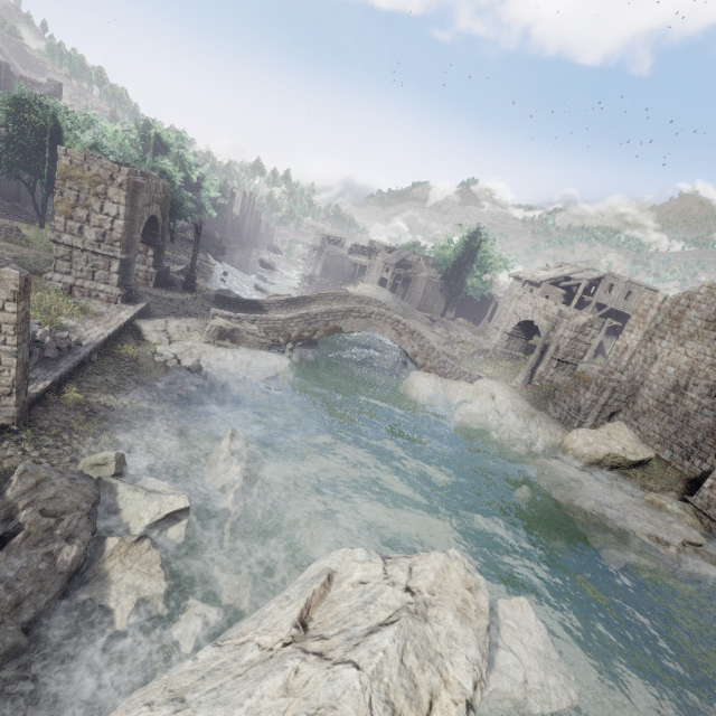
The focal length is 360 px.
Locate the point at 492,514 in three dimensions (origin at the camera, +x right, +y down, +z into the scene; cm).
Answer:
(555, 643, 1474)

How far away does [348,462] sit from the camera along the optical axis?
1541 cm

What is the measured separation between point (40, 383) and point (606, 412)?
27712mm

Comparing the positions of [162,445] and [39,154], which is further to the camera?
[39,154]

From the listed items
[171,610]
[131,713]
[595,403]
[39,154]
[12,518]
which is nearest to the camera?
[131,713]

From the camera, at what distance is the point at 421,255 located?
58844mm

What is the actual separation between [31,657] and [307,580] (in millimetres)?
4253

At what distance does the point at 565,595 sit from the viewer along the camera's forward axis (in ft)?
38.2

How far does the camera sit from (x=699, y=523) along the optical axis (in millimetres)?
15711

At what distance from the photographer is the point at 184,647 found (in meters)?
6.59

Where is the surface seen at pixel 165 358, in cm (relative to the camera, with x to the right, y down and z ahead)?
(-822, 2, 1526)

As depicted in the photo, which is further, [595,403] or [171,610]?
[595,403]

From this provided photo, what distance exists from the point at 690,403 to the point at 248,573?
23.6 m

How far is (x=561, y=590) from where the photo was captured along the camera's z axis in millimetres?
11836

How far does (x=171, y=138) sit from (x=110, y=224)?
3272 centimetres

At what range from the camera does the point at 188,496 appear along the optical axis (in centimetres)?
892

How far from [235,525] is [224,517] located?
372 mm

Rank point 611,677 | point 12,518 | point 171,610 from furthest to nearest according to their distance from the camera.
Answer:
point 611,677 → point 171,610 → point 12,518

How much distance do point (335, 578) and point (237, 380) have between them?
11.9 m

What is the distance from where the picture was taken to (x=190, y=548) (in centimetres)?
855

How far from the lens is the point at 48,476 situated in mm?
7016

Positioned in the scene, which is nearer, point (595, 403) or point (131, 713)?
point (131, 713)

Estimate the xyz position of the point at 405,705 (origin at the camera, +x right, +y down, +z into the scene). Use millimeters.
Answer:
(611, 4465, 4602)
